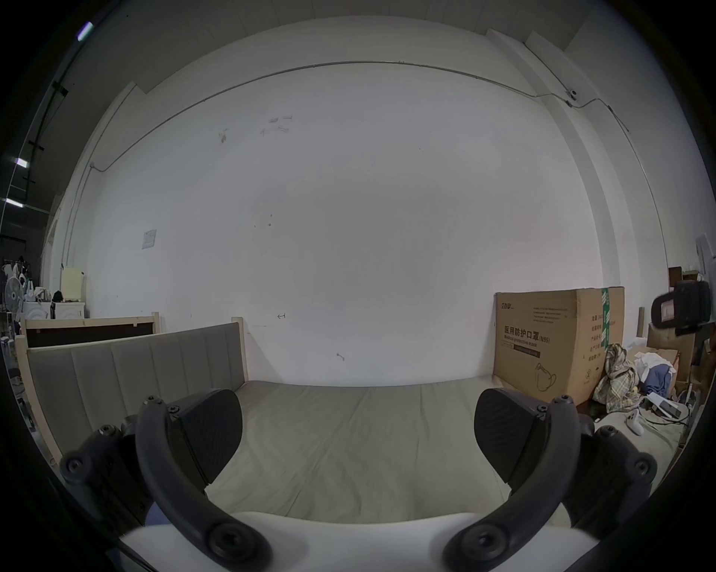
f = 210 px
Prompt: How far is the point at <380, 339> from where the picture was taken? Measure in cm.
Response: About 111.1 cm.

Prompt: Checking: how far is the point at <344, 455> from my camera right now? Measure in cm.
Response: About 50.8 cm.

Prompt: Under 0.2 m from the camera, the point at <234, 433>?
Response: Yes.

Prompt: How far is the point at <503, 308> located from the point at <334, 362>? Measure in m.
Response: About 1.006 m.

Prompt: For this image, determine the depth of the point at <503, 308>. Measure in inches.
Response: About 40.2 in.

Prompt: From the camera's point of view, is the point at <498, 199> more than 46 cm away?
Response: Yes.

